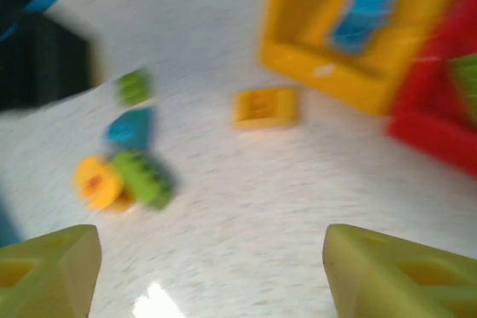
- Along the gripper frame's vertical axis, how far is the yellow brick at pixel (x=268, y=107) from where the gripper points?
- The gripper's vertical error to the yellow brick at pixel (x=268, y=107), expressed in its own frame, is 54 millimetres down.
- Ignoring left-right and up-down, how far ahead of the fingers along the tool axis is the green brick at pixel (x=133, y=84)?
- In the pointing direction, the distance still to close between the jaws and the green brick at pixel (x=133, y=84) is 285 millimetres.
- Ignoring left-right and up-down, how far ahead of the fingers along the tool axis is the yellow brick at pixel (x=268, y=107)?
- In the pointing direction, the distance still to close between the jaws and the yellow brick at pixel (x=268, y=107) is 208 millimetres.
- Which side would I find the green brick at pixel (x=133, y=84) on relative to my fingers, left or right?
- To line up with the green brick at pixel (x=133, y=84), the gripper must shift left.
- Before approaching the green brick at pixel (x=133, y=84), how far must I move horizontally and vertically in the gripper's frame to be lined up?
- The in-plane displacement from the gripper axis to the green brick at pixel (x=133, y=84) amounts to 84 millimetres left and 61 millimetres down.
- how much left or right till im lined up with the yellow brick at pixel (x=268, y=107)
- The off-center distance of the yellow brick at pixel (x=268, y=107) from the gripper centerline is 54 millimetres right.
